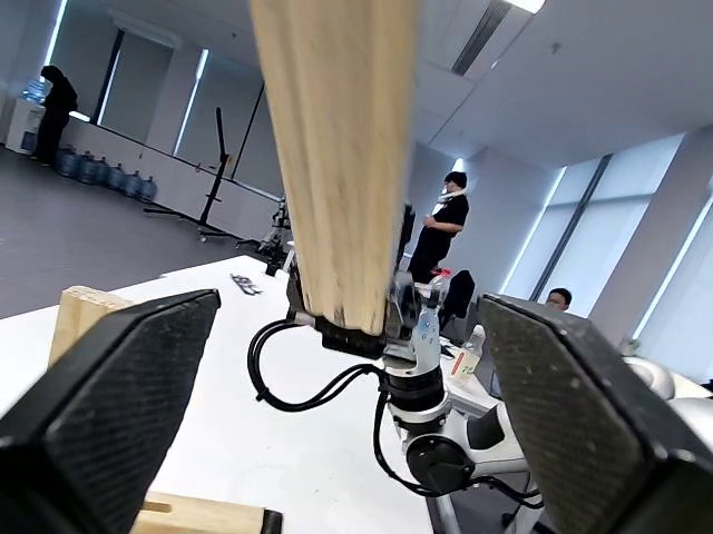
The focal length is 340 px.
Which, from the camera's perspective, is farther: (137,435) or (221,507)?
(221,507)

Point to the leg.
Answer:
(344,155)

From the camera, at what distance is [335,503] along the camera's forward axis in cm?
44.3

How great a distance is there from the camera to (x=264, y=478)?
17.12 inches

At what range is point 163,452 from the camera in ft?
0.24

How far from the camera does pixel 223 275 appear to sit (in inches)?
45.94

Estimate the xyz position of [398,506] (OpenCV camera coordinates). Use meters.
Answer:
(0.059, 0.317, 0.482)

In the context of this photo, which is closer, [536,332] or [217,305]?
[536,332]

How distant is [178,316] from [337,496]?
0.47m

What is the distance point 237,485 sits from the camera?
0.41 meters

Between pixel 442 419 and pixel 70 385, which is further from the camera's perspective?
pixel 442 419

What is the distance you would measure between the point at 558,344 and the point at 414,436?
356 millimetres

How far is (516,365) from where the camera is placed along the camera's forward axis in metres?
0.08

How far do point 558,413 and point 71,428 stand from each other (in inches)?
3.00

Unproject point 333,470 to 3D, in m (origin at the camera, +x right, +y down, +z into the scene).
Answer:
(-0.035, 0.275, 0.501)

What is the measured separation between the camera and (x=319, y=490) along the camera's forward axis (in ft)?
1.49

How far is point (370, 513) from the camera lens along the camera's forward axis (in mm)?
449

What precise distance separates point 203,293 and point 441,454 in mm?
351
